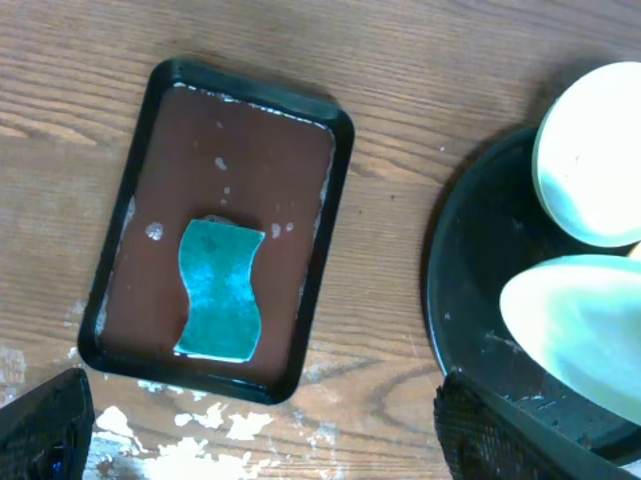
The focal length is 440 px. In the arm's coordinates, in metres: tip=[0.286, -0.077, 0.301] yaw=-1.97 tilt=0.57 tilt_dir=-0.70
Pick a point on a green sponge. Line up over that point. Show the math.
Green sponge: pixel (218, 248)
Going straight down, the gripper lands at: (201, 308)
Gap right in the image ≈ 0.013 m
Gap up in the image ≈ 0.052 m
Image right, in the arm's axes = (cos(yaw), sin(yaw)) = (cos(-1.97), sin(-1.97)) = (-0.389, -0.921)
Image up, in the arm's axes = (-sin(yaw), cos(yaw)) = (0.921, -0.389)
Move = gap right × image right + gap up × image up = 0.013 × (-0.389, -0.921) + 0.052 × (0.921, -0.389) = (0.043, -0.032) m
New position = tip + move = (0.286, -0.077) + (0.043, -0.032) = (0.329, -0.109) m
Distance to move = √(0.043² + (-0.032)²) = 0.054 m
Lined up already (within 0.02 m)? 0.054 ≥ 0.02, so no
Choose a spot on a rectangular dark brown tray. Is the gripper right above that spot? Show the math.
Rectangular dark brown tray: pixel (179, 71)
Going straight down, the gripper lands at: (201, 308)
Gap right in the image ≈ -0.026 m
Gap up in the image ≈ 0.213 m
Image right, in the arm's axes = (cos(yaw), sin(yaw)) = (cos(-1.97), sin(-1.97)) = (-0.389, -0.921)
Image up, in the arm's axes = (-sin(yaw), cos(yaw)) = (0.921, -0.389)
Move = gap right × image right + gap up × image up = -0.026 × (-0.389, -0.921) + 0.213 × (0.921, -0.389) = (0.206, -0.059) m
New position = tip + move = (0.286, -0.077) + (0.206, -0.059) = (0.492, -0.136) m
Distance to move = √(0.206² + (-0.059)²) = 0.214 m
Lined up (within 0.02 m)? 0.214 ≥ 0.02, so no
